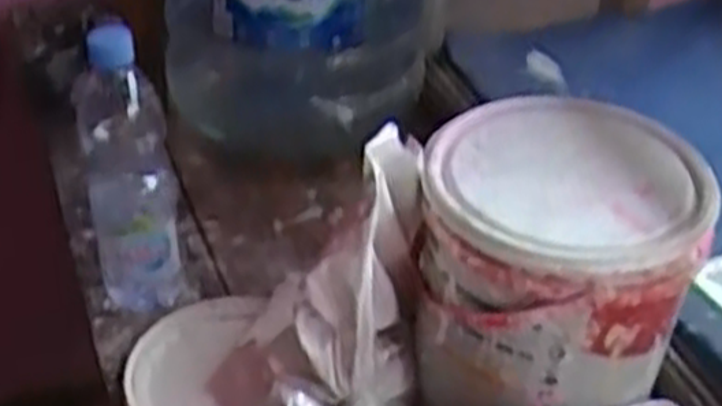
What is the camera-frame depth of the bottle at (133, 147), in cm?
83.8
